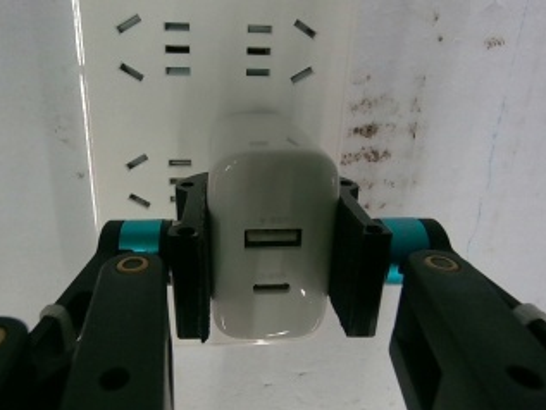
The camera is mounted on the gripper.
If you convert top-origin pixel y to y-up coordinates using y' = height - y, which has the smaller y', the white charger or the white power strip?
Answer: The white charger.
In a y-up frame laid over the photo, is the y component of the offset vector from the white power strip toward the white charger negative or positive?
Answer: Negative.
